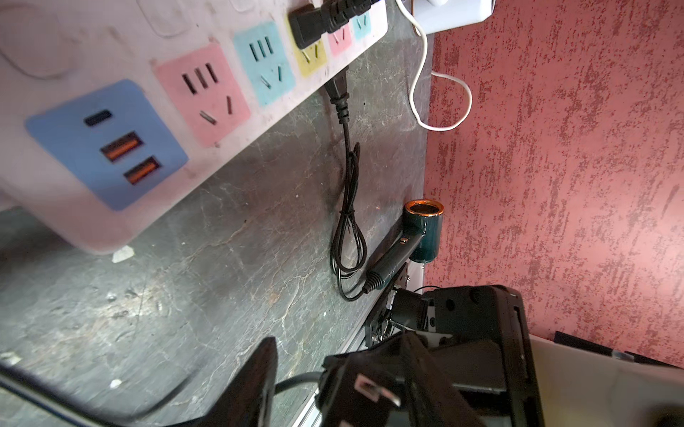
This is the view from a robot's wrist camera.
Point (336, 219) is at a depth of 28.1 cm.
Between the black two-pin plug @ (337, 88) and point (96, 54), the one more in the foreground is point (96, 54).
Taking depth into account, point (325, 77) and the black two-pin plug @ (337, 88) are 3.2 cm apart.
For point (536, 303) versus point (325, 77), closer to the camera is point (325, 77).
